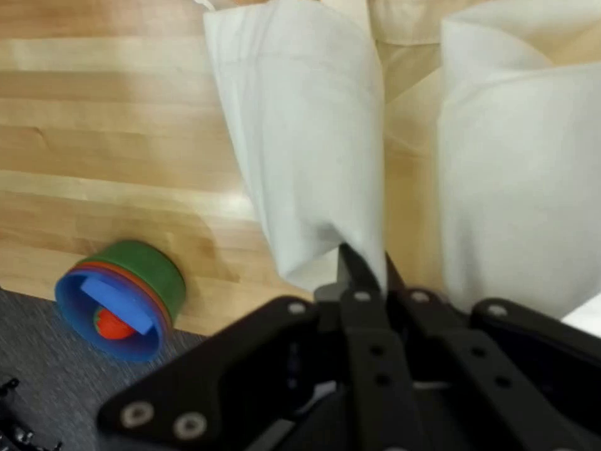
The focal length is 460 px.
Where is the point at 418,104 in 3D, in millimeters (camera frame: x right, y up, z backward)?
(71, 73, -282)

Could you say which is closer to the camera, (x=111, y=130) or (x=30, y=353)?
(x=111, y=130)

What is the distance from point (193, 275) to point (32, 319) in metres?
2.911

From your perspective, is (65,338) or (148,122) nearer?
(148,122)

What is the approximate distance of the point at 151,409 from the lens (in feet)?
0.273

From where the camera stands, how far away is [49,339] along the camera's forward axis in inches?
114.84

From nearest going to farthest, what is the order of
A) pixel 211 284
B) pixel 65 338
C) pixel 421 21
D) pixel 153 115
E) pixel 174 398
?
pixel 174 398
pixel 421 21
pixel 153 115
pixel 211 284
pixel 65 338

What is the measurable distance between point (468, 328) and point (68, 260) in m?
0.514

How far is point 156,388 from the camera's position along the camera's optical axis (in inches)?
3.47

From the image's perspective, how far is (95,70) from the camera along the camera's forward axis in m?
0.365

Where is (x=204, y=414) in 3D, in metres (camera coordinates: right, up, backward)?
(-0.018, -0.035, -0.084)

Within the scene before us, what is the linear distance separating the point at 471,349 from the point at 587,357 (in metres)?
0.028

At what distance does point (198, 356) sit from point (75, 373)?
11.394 feet

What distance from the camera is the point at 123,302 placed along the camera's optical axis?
0.424m

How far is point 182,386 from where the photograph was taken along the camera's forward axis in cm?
8.9

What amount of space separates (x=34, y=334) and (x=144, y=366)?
2.832 ft

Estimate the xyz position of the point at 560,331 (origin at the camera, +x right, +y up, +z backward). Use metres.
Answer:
(0.063, -0.025, -0.113)

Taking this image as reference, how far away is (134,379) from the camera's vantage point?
2833 mm

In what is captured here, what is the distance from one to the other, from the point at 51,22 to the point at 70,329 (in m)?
2.808

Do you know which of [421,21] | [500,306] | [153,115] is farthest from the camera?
[153,115]

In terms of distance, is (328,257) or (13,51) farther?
(13,51)

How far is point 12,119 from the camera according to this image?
16.74 inches

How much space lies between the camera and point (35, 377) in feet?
10.920
